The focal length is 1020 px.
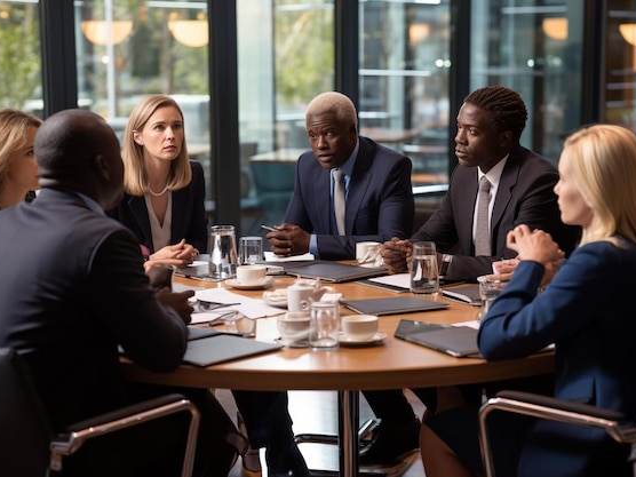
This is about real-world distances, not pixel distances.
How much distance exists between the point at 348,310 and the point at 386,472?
3.68 feet

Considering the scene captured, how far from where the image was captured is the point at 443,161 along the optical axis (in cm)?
798

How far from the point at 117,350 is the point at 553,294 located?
3.42 ft

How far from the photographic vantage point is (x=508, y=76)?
8282 mm

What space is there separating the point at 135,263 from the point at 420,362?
0.71 m

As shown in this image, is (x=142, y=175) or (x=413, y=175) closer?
(x=142, y=175)

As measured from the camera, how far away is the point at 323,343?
2562 millimetres

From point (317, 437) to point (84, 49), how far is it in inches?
114

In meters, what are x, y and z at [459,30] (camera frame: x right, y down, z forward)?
(1.07, -1.58, 7.70)

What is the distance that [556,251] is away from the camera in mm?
2605

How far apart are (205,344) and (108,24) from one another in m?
3.89

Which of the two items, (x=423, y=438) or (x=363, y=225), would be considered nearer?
(x=423, y=438)

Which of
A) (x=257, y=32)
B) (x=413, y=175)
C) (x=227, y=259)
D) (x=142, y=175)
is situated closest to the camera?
(x=227, y=259)

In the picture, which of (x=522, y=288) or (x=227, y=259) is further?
(x=227, y=259)

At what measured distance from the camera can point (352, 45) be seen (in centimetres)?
704

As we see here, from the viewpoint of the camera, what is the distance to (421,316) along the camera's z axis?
2.92m

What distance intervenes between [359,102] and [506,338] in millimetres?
5004

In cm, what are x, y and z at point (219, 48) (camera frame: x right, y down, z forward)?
(-62, -118, 633)

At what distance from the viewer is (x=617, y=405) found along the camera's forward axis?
2350mm

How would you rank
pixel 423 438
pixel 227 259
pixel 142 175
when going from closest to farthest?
pixel 423 438, pixel 227 259, pixel 142 175

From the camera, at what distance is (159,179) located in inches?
166

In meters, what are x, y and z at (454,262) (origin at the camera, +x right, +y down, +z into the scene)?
(0.46, 0.08, 3.41)

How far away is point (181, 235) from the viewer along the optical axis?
13.8 feet
